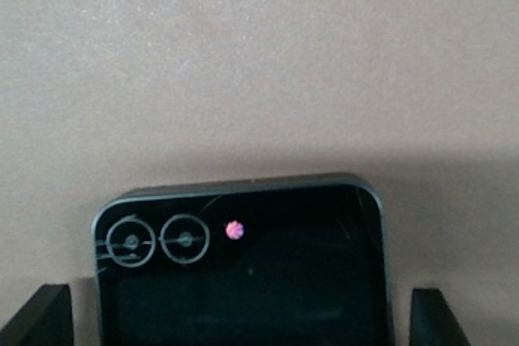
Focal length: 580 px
The Euclidean distance from the gripper fingertips to the slim phone at x=246, y=307 is 2.1 cm.
